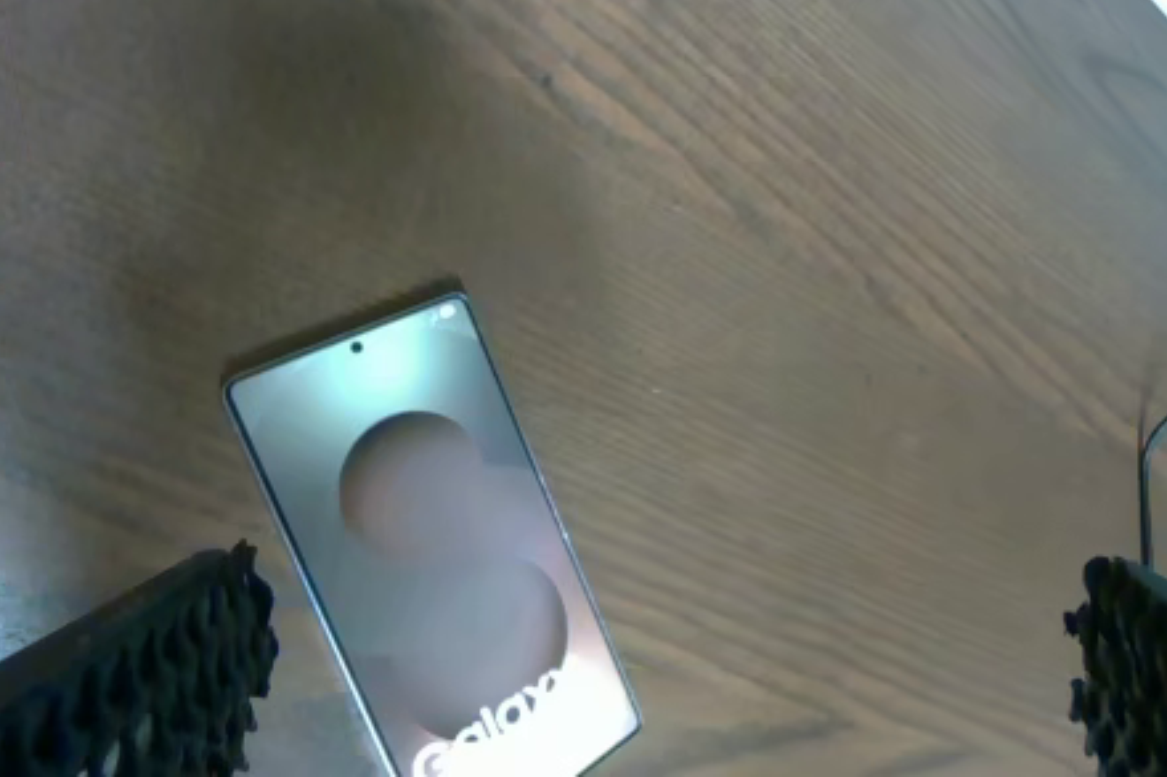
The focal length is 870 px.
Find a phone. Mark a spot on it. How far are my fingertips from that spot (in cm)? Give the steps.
Where the fingertips would meet: at (682, 605), depth ≈ 9.5 cm
Phone: at (375, 420), depth ≈ 26.0 cm
Forward = object depth - fingertip depth = 26.0 - 9.5 = 16.5 cm
Right of the fingertips ≈ -9.5 cm
Down from the fingertips ≈ 0.2 cm
Straight-line distance = √(forward² + right² + down²) = √(16.5² + (-9.5)² + 0.2²) = 19.0 cm
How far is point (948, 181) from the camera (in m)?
0.454
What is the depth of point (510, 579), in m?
0.282
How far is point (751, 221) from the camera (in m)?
0.370
